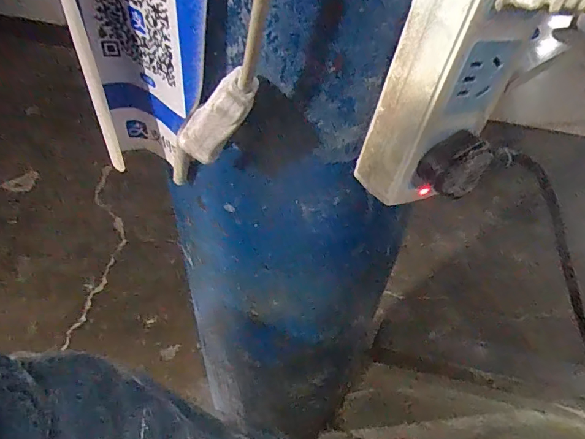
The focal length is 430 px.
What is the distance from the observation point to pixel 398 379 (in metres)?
0.648

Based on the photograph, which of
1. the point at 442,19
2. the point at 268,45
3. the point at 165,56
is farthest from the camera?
the point at 165,56

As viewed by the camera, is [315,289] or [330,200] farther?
[315,289]

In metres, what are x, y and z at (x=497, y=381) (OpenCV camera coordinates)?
(0.291, 0.231, 0.606)

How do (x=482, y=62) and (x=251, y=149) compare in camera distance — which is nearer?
(x=482, y=62)

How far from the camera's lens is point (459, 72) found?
0.176m

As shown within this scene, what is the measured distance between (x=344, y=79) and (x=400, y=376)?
559 millimetres

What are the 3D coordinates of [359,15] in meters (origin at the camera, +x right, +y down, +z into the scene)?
(0.029, -0.089, 0.184)

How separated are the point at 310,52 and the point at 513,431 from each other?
0.638 m

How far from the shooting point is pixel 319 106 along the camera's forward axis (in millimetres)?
214

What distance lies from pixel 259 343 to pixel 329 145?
239mm

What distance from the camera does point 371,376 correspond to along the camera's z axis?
0.652 metres

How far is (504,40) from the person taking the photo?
6.93 inches

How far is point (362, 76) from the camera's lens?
0.203 meters

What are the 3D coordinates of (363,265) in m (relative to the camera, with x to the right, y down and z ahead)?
(0.056, 0.037, 0.337)

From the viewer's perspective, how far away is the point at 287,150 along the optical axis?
235 mm

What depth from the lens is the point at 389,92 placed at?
0.198 meters

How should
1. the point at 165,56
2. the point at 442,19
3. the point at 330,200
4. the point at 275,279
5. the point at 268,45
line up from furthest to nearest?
the point at 275,279
the point at 330,200
the point at 165,56
the point at 268,45
the point at 442,19

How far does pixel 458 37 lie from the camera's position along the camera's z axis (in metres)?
0.164

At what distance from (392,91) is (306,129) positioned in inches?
1.94

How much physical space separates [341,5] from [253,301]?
0.235 m

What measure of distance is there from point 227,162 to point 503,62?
0.149 m

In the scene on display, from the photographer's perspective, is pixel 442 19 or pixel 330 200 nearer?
pixel 442 19
